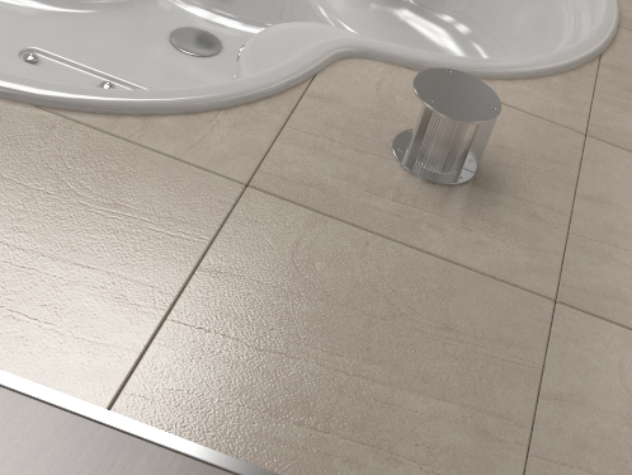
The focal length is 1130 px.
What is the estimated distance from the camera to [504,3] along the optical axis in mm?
2832

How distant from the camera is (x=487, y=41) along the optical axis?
290 cm

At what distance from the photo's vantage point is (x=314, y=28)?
7.27 ft

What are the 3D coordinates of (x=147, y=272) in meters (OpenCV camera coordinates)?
(-0.22, 0.05, 1.53)

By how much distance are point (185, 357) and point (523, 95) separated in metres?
0.98

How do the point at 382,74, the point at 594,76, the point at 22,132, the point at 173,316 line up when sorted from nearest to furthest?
the point at 173,316
the point at 22,132
the point at 382,74
the point at 594,76

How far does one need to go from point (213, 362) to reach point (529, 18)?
1.63 meters

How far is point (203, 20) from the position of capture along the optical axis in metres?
3.28

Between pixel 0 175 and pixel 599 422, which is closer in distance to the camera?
pixel 599 422

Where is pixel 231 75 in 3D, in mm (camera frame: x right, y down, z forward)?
(-229, -443, 3105)

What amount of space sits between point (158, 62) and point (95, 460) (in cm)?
193

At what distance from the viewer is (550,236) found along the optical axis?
1799 mm

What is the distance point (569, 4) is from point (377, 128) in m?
0.90

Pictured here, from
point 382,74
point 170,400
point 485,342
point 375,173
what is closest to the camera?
point 170,400

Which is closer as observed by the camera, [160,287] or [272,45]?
[160,287]

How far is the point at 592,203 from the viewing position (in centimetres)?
190

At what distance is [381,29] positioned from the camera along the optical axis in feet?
9.79

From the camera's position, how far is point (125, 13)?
3.21 meters

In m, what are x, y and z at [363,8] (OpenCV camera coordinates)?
(0.13, -0.62, 3.04)

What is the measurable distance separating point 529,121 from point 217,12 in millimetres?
1478

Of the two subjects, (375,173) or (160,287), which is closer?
(160,287)

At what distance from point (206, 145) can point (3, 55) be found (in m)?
1.35

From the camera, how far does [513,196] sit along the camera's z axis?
1861 millimetres
